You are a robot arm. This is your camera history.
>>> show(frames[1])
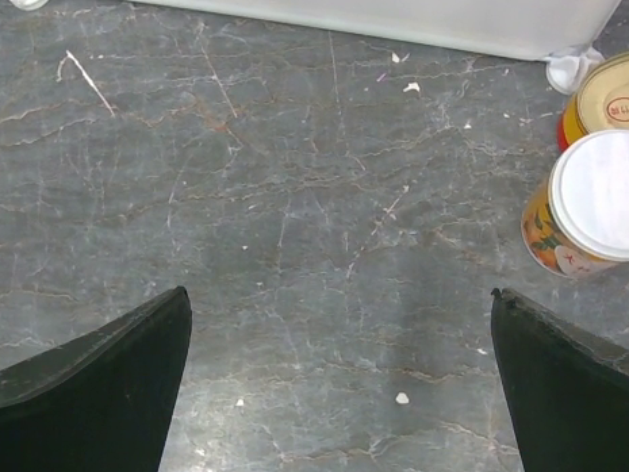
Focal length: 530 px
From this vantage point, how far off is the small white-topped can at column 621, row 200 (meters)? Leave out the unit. 0.247
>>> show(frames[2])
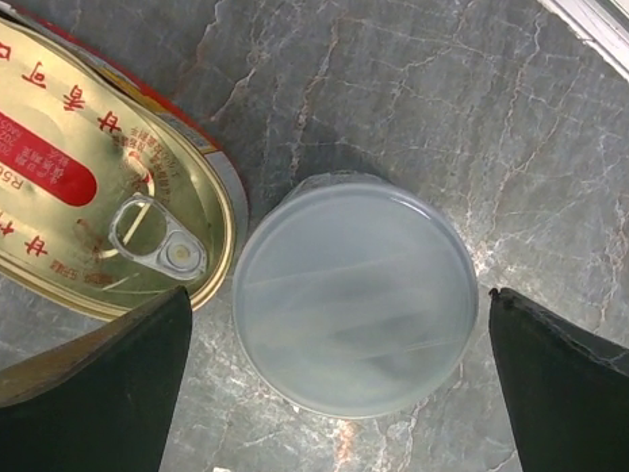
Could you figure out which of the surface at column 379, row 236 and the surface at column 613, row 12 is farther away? surface at column 613, row 12
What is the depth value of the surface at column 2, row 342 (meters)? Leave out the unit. 0.224
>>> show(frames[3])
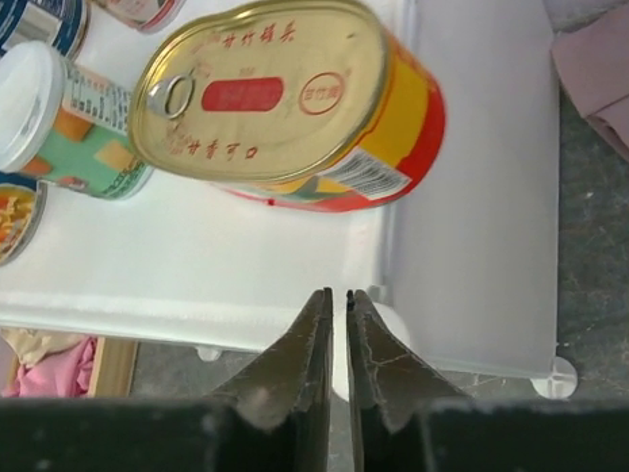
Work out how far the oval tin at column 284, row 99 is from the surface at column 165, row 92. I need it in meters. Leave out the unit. 0.079
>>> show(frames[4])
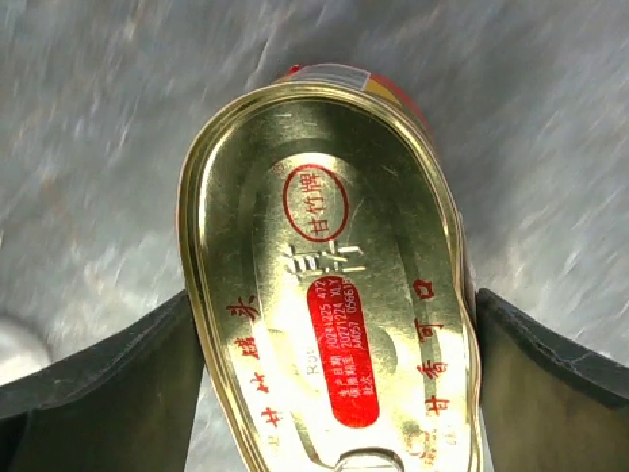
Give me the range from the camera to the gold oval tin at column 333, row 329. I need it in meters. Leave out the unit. 0.135
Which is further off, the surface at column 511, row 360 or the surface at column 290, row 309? surface at column 290, row 309
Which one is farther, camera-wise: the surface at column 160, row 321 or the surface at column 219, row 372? surface at column 219, row 372
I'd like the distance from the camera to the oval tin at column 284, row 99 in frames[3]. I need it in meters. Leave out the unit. 0.185
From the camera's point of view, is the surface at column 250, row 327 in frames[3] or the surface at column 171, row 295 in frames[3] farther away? surface at column 171, row 295 in frames[3]
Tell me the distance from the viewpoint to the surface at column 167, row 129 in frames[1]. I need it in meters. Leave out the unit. 0.374
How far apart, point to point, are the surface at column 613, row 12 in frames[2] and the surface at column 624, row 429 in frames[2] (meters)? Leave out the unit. 0.182
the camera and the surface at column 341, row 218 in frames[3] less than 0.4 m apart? Yes
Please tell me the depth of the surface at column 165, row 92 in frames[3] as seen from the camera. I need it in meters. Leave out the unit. 0.239
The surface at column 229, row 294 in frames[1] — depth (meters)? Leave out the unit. 0.339
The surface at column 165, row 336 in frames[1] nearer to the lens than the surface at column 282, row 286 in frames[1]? Yes
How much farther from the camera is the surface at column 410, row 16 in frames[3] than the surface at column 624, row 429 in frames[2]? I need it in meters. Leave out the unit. 0.143
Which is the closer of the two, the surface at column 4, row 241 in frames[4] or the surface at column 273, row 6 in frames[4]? surface at column 273, row 6 in frames[4]
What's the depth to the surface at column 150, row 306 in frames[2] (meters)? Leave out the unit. 0.131
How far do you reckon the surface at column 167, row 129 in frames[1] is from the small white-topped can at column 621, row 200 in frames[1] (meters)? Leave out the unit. 0.287
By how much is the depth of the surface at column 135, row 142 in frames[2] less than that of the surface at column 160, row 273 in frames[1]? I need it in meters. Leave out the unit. 0.182
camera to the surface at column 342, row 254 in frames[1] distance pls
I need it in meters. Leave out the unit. 0.335
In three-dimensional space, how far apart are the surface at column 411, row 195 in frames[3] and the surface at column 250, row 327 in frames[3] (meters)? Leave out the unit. 0.086
